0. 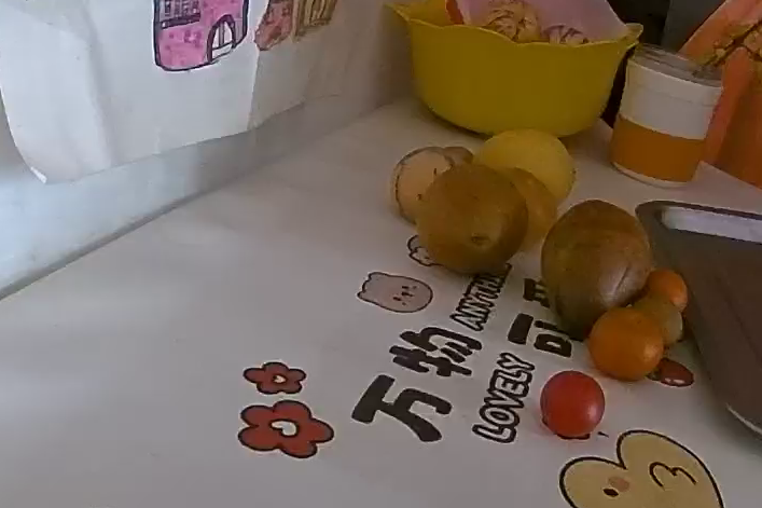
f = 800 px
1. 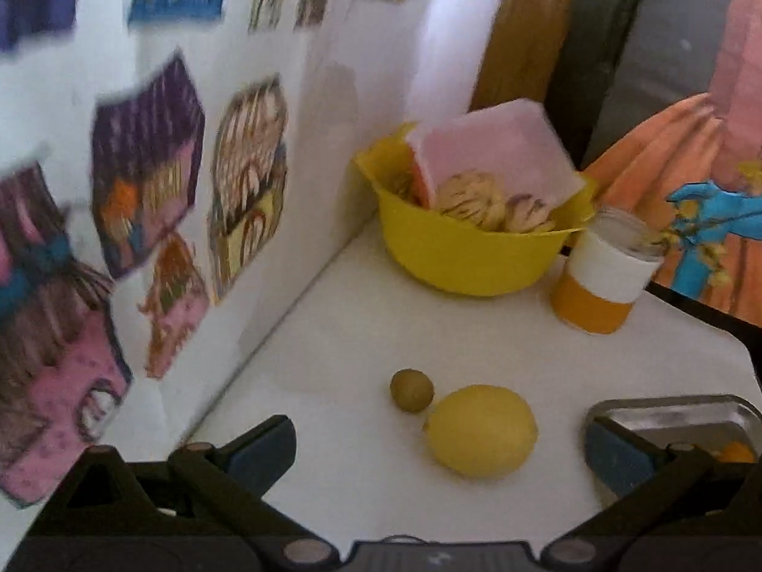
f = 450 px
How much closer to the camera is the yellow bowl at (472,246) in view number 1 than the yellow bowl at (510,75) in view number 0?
25.4 cm.
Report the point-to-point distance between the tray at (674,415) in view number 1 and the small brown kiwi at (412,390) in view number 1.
~22.0 cm.
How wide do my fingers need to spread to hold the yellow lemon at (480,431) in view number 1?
~6.5 cm.
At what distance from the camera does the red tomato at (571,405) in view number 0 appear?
~27.8 cm.
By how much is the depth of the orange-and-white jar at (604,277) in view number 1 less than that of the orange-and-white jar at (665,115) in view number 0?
22.5 cm.
